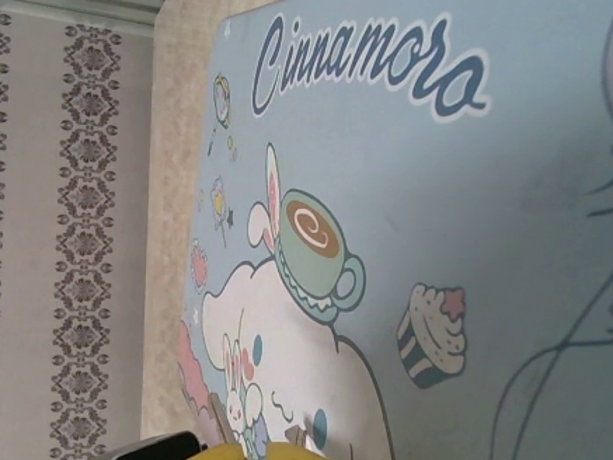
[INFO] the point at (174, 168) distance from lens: 546 millimetres.
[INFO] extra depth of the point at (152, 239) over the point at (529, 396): 561 millimetres.
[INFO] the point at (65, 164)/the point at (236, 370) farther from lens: The point at (65, 164).
